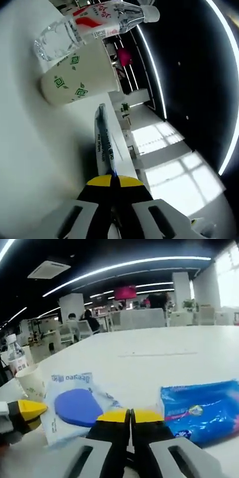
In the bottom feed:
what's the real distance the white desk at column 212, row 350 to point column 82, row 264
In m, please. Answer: It comes to 3.98 meters.
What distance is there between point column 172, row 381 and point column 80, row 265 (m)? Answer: 4.07 meters
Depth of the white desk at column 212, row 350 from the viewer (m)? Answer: The depth is 0.37 meters.
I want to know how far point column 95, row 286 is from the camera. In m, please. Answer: The depth is 4.55 meters.
